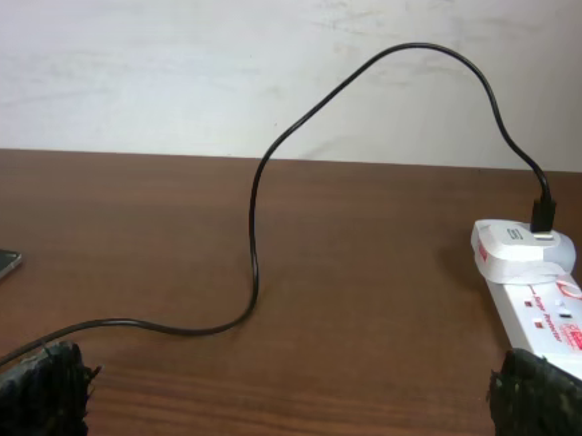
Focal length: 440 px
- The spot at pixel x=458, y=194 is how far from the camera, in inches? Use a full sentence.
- Seen from the camera, the spot at pixel x=458, y=194 lies at a depth of 21.2 inches.
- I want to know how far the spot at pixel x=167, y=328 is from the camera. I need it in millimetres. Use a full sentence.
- Relative to the camera, the spot at pixel x=167, y=328 sits at a depth of 338 millimetres.
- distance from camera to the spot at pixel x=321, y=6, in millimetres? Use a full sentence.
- The spot at pixel x=321, y=6 sits 520 millimetres from the camera.
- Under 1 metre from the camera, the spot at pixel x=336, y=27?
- Yes.
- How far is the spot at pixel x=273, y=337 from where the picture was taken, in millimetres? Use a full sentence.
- The spot at pixel x=273, y=337 has a depth from the camera of 334 millimetres.
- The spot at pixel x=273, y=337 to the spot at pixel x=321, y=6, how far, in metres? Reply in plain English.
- Straight-line distance, the spot at pixel x=273, y=337 to the spot at pixel x=321, y=6: 0.399 metres.
